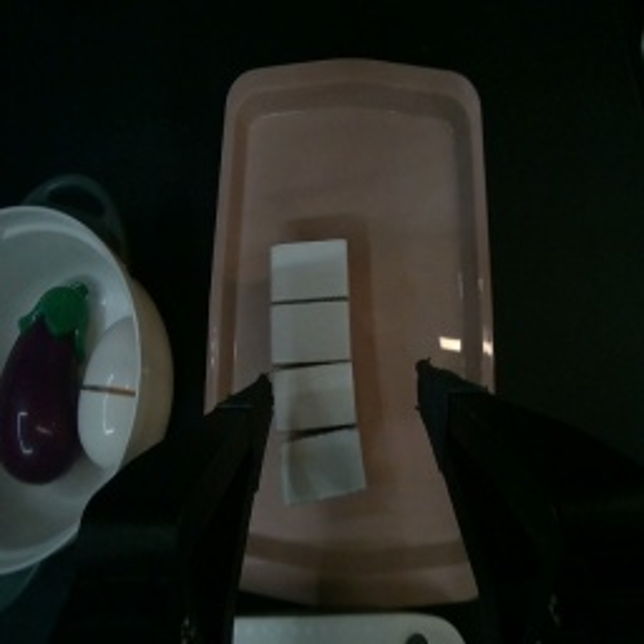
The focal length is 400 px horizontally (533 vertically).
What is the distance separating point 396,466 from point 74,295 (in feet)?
0.619

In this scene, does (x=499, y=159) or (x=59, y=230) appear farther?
(x=499, y=159)

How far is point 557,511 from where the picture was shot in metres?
0.069

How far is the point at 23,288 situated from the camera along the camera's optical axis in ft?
0.674

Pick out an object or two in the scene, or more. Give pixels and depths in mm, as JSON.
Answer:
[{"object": "cleaver", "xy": [315, 366], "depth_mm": 191}]

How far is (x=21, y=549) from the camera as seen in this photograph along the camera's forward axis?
0.166 metres

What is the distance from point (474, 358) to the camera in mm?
227

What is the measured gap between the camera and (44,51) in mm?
251

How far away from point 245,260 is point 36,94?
15.8 cm

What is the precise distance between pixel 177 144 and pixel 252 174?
0.050 m

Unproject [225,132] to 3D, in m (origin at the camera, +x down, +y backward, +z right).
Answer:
(-0.089, -0.240, -0.060)

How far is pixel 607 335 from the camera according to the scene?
0.233 meters

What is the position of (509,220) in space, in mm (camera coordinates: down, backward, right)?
(-48, -242, 115)

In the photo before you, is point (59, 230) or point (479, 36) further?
point (479, 36)

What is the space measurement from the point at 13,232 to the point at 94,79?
0.335 feet

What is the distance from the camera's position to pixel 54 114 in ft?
0.805

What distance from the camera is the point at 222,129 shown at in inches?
9.67
